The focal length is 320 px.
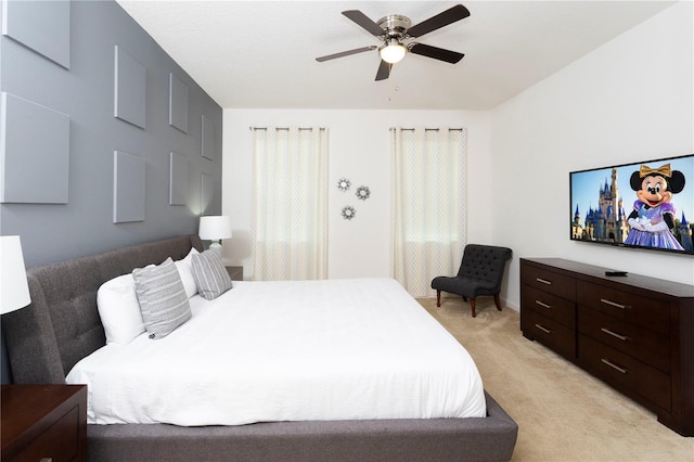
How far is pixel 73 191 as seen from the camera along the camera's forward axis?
6.11ft

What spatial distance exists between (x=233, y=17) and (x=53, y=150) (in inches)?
62.7

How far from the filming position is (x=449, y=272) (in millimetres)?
4844

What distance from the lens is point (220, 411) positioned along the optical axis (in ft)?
4.79

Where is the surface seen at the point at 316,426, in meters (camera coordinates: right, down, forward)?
(-0.14, 0.89, 1.47)

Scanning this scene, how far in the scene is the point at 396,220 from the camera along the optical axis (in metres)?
4.79

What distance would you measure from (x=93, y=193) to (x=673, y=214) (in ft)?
12.9

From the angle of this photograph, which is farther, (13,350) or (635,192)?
(635,192)

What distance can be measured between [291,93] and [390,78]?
1.27 metres

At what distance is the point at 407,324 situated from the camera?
6.47 feet

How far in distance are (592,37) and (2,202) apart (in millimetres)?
4201

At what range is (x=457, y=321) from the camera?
152 inches

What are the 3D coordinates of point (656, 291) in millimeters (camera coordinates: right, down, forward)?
(1929, 375, 2020)

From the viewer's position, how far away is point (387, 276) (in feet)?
16.0

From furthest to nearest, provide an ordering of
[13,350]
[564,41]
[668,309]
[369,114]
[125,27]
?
[369,114] → [564,41] → [125,27] → [668,309] → [13,350]

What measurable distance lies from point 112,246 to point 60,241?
0.45 m

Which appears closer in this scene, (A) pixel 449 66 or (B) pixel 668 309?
(B) pixel 668 309

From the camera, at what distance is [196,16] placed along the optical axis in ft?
8.13

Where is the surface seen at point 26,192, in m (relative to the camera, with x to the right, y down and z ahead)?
(-1.53, -0.18, 1.55)

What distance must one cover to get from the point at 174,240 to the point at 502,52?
138 inches

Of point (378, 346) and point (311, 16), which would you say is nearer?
point (378, 346)

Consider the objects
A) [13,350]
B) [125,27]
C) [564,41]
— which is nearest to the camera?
[13,350]

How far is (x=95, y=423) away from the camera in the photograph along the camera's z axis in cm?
147
